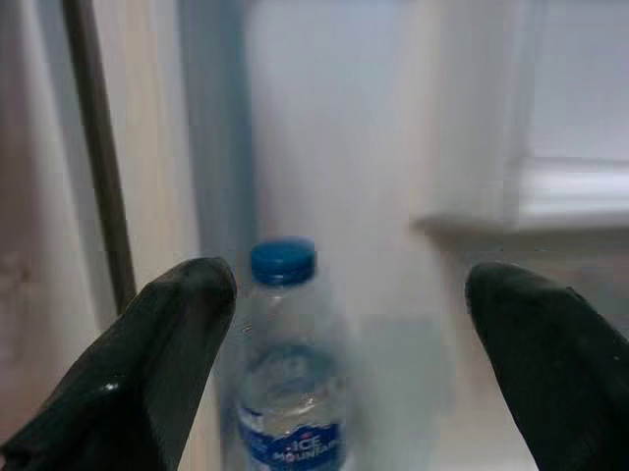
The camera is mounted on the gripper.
Could you estimate how far point (234,295) is from the camera, in inches? -> Approximately 3.9 inches.
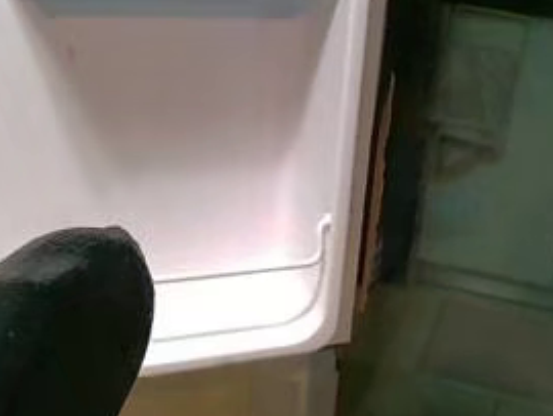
Could you estimate how far point (269,169) is from the camera, in inches? -> Approximately 18.9 inches.
